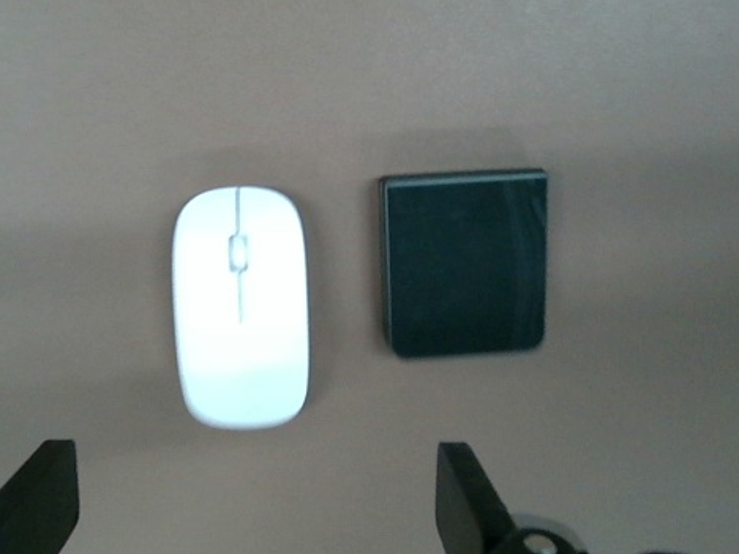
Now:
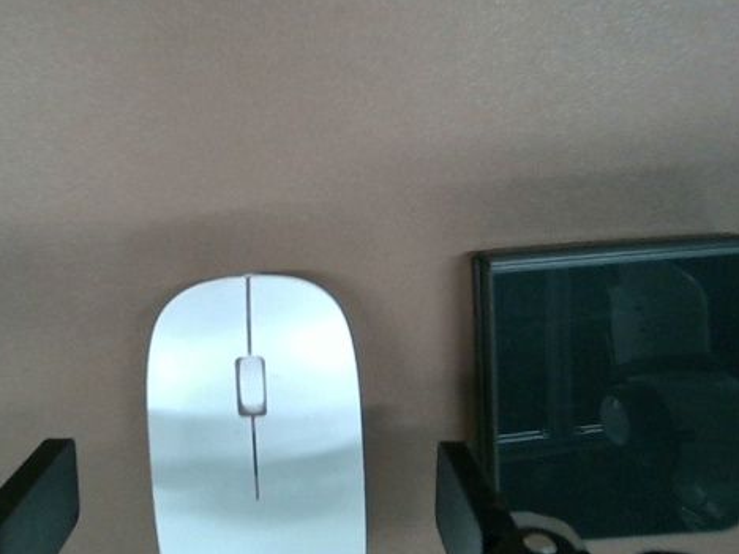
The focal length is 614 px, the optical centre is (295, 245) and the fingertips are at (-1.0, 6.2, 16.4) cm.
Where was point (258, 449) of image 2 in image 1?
[242, 292]
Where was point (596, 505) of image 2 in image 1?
[452, 333]
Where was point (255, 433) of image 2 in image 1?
[240, 281]
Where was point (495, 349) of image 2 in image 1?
[388, 236]
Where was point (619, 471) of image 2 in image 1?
[467, 313]
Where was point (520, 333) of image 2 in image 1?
[404, 225]
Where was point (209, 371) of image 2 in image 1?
[213, 244]
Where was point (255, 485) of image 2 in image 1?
[239, 314]
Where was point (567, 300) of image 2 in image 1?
[435, 204]
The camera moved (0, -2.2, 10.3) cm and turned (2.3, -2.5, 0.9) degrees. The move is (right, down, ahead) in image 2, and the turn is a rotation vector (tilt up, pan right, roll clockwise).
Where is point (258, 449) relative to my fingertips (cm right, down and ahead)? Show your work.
Same point in image 1: (242, 292)
Lens distortion: small
Without the rotation = (242, 292) rotated by (-2.3, 2.5, -0.9) degrees = (270, 317)
Shift in y = 317 - 449 = -132 px
Pixels from centre = 317 - 245 = 72 px
Depth = (focal length * move down - pixels from centre * move ahead) / shift = (614 * (-2.2) - 72 * 10.3) / (-132) = (-1350.8 - 741.6) / (-132) = -2092.4 / (-132) = 15.9 cm
Right of the camera = (x - centre x) * depth / focal length = (258 - 295) * 15.9 / 614 = -1.0 cm
Down from the camera = (y - centre y) * depth / focal length = (449 - 245) * 15.9 / 614 = 5.3 cm
From the fingertips = (right, down, depth) - fingertips = (-1.0, 5.3, 15.9) - (-1.0, 6.2, 16.4) = (0.0, -0.9, -0.5) cm
Between the fingers? yes
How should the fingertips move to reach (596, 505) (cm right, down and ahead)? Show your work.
Same point in image 1: (452, 333)
Lens distortion: small
Without the rotation = (452, 333) rotated by (-2.3, 2.5, -0.9) degrees = (484, 357)
Shift in y = 357 - 505 = -148 px
Pixels from centre = 357 - 245 = 112 px
Depth = (focal length * move down - pixels from centre * move ahead) / shift = (614 * (-2.2) - 112 * 10.3) / (-148) = (-1350.8 - 1153.6) / (-148) = -2504.4 / (-148) = 16.9 cm
Right of the camera: about 8.4 cm
Down from the camera: about 7.3 cm
From the fingertips = (right, down, depth) - fingertips = (8.4, 7.3, 16.9) - (-1.0, 6.2, 16.4) = (9.4, 1.1, 0.5) cm
Between the fingers? no
